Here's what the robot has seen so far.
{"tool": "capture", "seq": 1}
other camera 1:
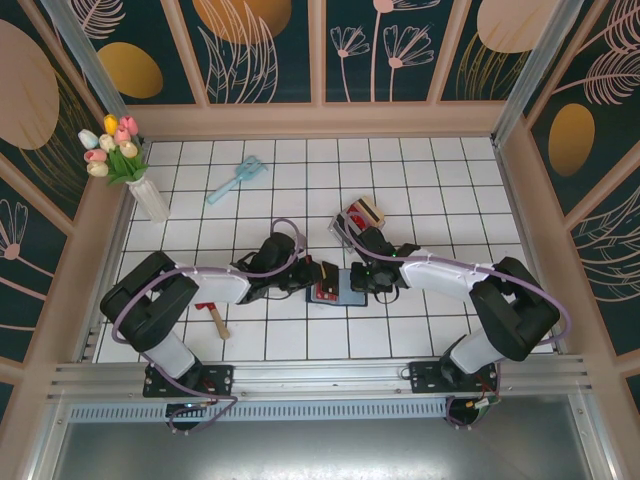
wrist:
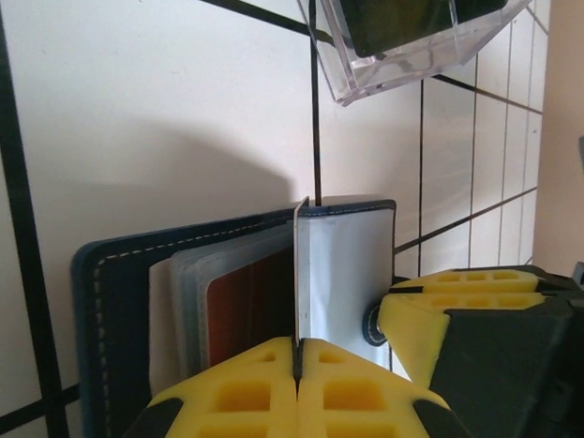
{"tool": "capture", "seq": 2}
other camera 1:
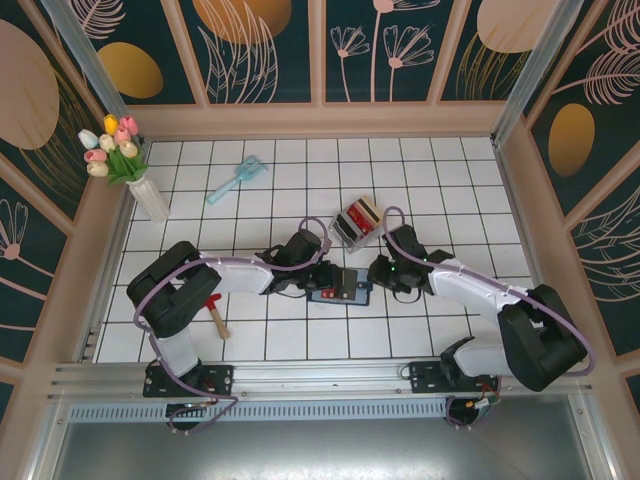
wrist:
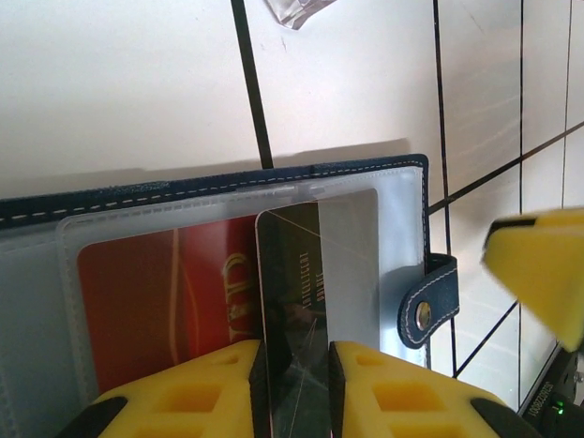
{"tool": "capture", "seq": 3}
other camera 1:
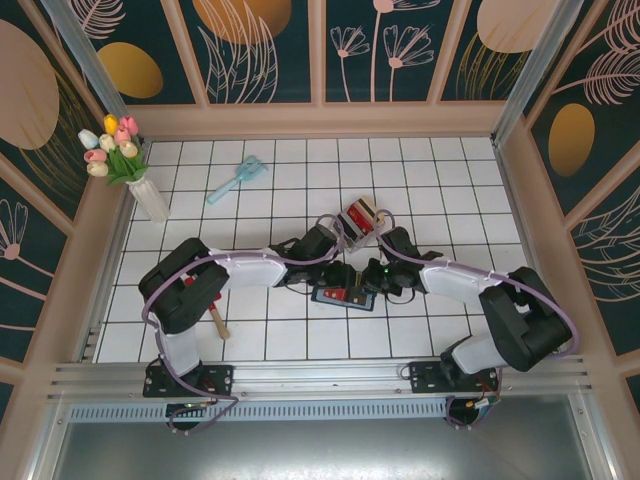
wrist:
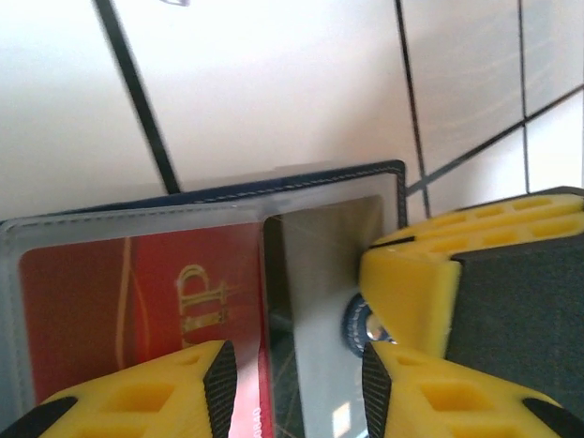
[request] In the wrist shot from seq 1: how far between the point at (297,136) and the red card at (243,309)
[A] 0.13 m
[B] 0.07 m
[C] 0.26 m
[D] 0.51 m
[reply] [B]
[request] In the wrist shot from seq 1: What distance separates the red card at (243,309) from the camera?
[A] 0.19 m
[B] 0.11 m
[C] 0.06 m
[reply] [B]
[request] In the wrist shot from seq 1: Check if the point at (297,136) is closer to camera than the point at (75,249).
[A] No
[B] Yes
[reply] [A]
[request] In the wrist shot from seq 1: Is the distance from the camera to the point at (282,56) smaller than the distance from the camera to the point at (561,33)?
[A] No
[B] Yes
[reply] [B]
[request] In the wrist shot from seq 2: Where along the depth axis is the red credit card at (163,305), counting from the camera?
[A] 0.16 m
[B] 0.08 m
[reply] [B]
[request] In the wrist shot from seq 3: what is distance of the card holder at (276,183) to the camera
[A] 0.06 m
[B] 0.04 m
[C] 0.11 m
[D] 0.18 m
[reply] [C]
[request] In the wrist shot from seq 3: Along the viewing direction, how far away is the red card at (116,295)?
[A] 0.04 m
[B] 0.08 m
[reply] [B]
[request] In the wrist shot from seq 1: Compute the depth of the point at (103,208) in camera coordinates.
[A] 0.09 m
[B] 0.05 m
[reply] [A]
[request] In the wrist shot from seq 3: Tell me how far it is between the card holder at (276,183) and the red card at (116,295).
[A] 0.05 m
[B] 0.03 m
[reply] [A]
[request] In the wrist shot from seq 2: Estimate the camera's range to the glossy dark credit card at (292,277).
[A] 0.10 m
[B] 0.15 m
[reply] [A]
